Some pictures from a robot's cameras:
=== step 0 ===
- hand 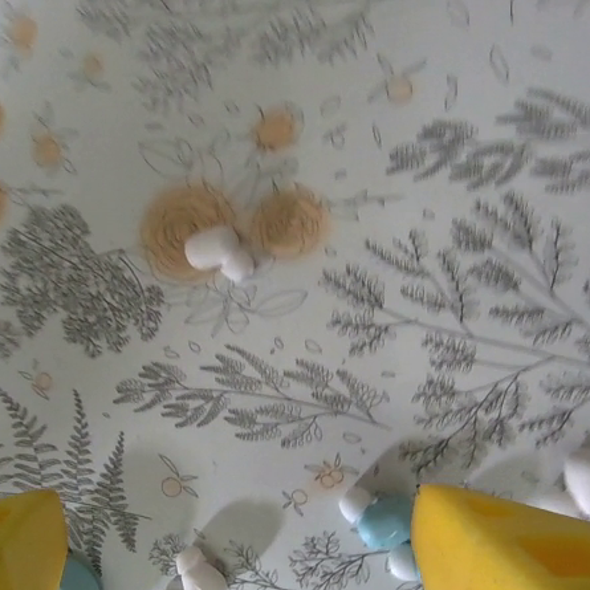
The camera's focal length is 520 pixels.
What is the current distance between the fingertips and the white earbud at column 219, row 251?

About 12.1 centimeters.

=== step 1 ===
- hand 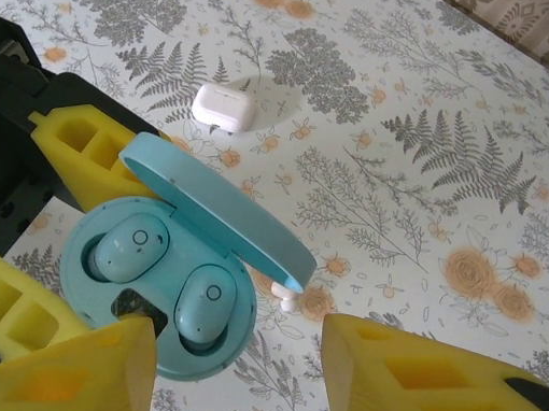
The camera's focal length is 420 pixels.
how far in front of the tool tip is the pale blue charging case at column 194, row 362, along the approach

About 1.2 centimeters.

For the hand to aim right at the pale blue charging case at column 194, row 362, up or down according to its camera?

Down.

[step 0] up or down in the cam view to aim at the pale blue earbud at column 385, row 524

Down.

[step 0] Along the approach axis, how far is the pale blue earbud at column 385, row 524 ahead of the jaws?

About 6.0 centimeters.

